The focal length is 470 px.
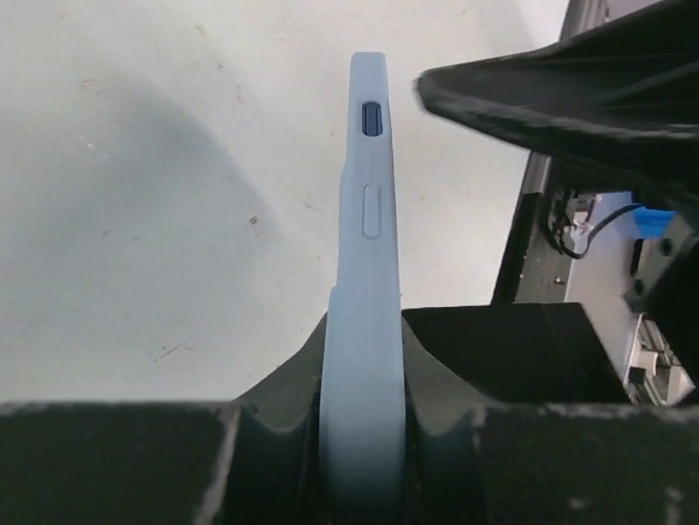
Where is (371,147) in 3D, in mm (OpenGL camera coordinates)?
(5, 28, -116)

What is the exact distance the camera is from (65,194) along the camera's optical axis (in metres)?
0.17

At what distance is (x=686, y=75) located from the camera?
0.304 ft

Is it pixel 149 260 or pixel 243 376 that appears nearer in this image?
pixel 149 260

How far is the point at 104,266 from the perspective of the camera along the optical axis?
0.588 feet

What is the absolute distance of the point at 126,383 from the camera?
0.19m

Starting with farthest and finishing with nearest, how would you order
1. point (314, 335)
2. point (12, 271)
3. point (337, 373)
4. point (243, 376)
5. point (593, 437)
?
1. point (243, 376)
2. point (12, 271)
3. point (314, 335)
4. point (337, 373)
5. point (593, 437)

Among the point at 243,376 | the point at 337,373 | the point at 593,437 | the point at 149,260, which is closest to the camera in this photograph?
the point at 593,437

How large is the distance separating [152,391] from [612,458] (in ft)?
0.63

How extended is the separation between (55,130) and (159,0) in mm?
70

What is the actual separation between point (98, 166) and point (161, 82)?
0.147 ft

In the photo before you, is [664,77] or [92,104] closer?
[664,77]

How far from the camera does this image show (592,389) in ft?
0.51

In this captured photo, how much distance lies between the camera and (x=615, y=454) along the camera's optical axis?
0.105ft

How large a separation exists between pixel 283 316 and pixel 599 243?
56.8cm

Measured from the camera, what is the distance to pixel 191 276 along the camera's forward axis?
0.674 feet

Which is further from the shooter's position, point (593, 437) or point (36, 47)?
point (36, 47)

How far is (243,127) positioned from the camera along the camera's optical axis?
0.22 metres

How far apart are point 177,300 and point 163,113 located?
7.7 centimetres

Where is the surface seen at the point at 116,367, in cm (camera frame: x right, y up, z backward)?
(-9.0, -4.0, -18.3)

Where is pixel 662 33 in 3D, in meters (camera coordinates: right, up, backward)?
(0.073, 0.053, -0.106)

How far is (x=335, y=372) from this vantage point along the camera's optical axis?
7.6 cm
